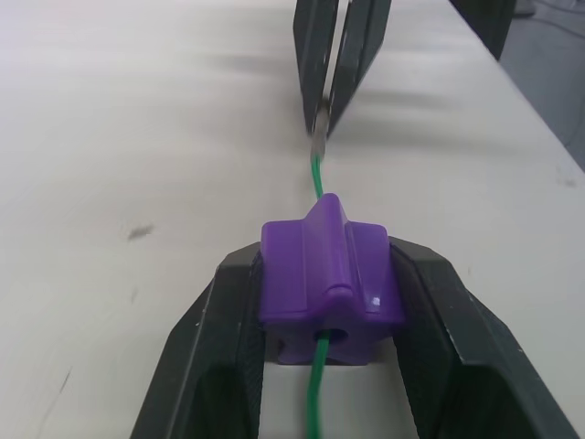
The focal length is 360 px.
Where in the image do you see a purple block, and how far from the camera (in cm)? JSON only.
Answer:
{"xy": [327, 283], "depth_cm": 7.1}

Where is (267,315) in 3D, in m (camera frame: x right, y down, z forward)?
(-0.005, 0.020, 0.074)

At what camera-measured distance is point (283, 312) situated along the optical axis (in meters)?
0.073

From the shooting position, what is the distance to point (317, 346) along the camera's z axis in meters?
0.078

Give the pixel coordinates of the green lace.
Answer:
(316, 178)

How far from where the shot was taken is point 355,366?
8.7 centimetres

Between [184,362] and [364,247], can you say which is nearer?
[184,362]

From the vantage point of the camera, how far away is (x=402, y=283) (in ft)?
0.254

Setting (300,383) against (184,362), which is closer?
(184,362)

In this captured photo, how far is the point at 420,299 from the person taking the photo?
2.70 inches

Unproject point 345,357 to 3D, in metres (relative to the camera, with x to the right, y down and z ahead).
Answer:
(0.012, 0.032, 0.083)

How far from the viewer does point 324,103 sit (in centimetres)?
13.3

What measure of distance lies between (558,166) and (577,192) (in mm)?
15

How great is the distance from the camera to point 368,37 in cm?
12.3

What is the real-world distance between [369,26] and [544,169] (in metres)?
0.088

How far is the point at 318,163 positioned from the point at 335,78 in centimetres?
3.1

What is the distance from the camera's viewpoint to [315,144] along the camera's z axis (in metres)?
0.129

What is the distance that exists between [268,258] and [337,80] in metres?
0.075
